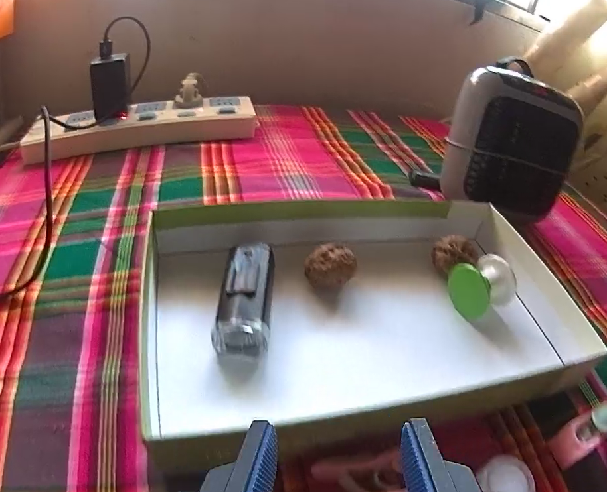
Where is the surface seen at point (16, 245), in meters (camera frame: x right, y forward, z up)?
(-0.214, 0.253, 0.012)

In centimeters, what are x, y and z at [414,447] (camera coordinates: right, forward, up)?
(2.8, 9.4, -5.1)

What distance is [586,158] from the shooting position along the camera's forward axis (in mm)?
567

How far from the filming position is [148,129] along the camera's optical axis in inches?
15.14

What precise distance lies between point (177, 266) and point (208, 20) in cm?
42.0

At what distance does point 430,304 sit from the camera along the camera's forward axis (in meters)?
0.243

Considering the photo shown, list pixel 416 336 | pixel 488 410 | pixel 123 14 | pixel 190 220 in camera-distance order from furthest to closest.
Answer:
pixel 123 14, pixel 190 220, pixel 416 336, pixel 488 410

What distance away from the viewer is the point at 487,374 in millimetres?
203

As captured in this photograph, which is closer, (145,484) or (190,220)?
(145,484)

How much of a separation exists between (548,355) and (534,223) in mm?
167

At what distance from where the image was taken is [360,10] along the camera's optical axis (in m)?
0.516

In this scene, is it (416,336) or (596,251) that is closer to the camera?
(416,336)

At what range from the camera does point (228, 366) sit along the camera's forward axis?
19.0cm

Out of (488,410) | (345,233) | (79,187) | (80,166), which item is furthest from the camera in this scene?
(80,166)

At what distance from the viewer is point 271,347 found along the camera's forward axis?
20.3 cm

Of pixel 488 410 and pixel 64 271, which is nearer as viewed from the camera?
pixel 488 410

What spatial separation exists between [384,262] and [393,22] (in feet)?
1.434

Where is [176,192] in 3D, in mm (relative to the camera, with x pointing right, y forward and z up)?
(-102, 318, 46)

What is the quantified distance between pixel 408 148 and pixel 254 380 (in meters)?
0.360

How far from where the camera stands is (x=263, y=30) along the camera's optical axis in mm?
519

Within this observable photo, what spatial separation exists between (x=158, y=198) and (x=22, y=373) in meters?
0.173

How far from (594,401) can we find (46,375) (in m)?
0.317

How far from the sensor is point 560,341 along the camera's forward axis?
21.9cm
